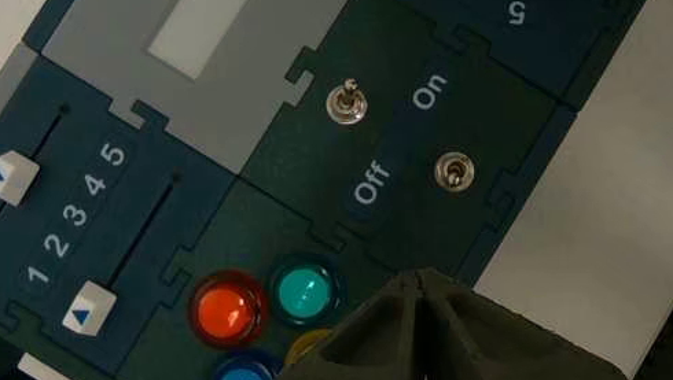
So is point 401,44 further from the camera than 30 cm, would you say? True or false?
False
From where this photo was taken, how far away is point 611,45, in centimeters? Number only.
24.7
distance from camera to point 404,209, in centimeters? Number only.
25.1
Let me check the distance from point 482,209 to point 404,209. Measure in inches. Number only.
1.3
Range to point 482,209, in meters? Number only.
0.249
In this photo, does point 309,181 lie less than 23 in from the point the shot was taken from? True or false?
True
